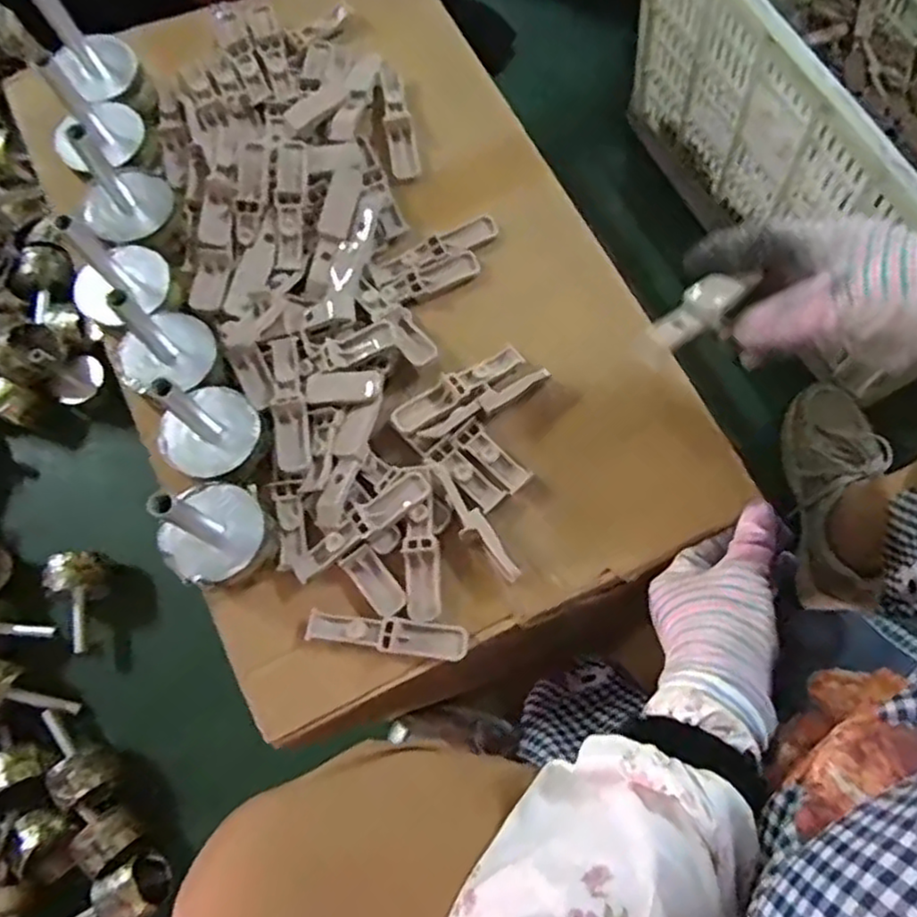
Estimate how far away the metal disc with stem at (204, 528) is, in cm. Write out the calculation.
Edges: (156, 535), (275, 535)
True span: about 7.0 cm
Span in the image = 275 - 156 = 119 px
Focal length: about 710 px
Distance = focal length * true span / span in the image = 710 * 7.0 / 119 = 41.8 cm
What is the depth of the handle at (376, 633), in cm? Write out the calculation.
Edges: (306, 623), (469, 647)
True span: about 10.4 cm
Span in the image = sqrt((469 - 306)^2 + (647 - 623)^2) = 165 px
Distance = focal length * true span / span in the image = 710 * 10.4 / 165 = 44.8 cm
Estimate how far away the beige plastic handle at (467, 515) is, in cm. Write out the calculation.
Edges: (434, 462), (510, 583)
True span: about 9.3 cm
Span in the image = sqrt((510 - 434)^2 + (583 - 462)^2) = 143 px
Distance = focal length * true span / span in the image = 710 * 9.3 / 143 = 46.2 cm
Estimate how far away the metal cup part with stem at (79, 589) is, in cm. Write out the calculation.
Edges: (99, 554), (72, 652)
True span: about 11.2 cm
Span in the image = sqrt((99 - 72)^2 + (652 - 554)^2) = 102 px
Distance = focal length * true span / span in the image = 710 * 11.2 / 102 = 78.0 cm
